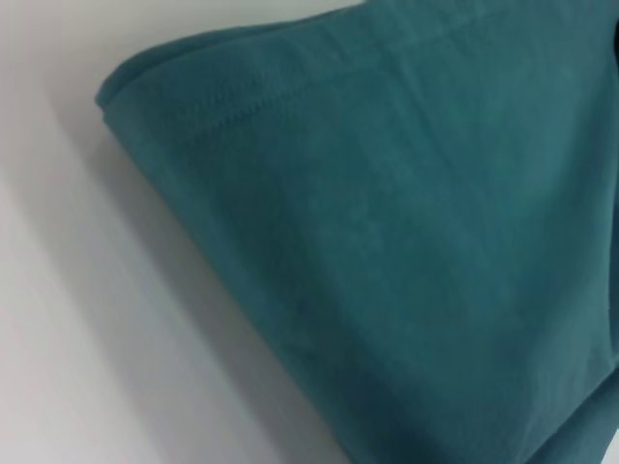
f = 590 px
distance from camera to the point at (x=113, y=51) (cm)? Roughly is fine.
19

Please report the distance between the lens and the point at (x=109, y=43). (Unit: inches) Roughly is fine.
7

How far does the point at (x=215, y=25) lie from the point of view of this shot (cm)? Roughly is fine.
21

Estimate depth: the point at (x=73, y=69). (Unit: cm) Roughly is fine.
18

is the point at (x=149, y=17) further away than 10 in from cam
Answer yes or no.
No

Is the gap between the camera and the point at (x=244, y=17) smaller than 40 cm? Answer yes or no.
Yes

